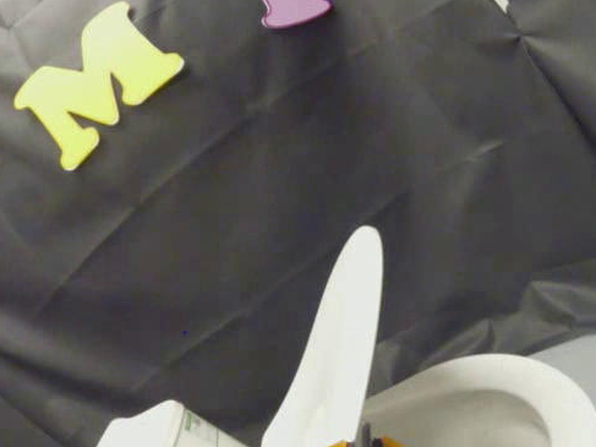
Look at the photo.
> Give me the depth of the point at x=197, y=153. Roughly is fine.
around 35 inches
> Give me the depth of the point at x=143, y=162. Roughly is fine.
around 35 inches
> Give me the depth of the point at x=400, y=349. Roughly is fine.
around 43 inches
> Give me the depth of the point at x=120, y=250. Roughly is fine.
around 37 inches
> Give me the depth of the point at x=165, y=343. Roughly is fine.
around 40 inches
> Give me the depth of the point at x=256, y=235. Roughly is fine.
around 38 inches
